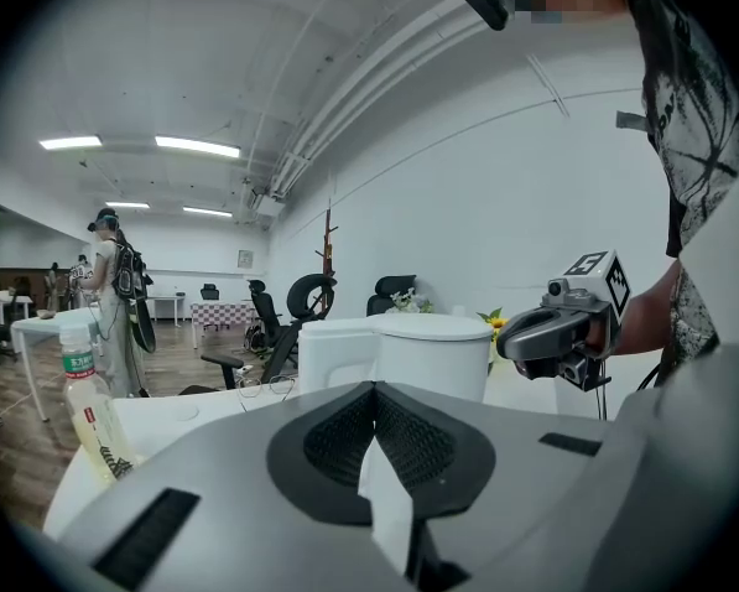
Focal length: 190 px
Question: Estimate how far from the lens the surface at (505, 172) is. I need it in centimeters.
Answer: It's roughly 81.6 cm from the lens.

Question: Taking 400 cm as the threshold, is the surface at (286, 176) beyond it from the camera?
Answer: no

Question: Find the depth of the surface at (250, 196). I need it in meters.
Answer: 3.566 m, roughly.

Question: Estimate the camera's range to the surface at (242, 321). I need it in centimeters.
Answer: Around 315.1 cm.

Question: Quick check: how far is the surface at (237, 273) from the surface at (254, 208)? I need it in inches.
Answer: I'd say 85.3 in.

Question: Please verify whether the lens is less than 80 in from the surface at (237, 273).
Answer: no

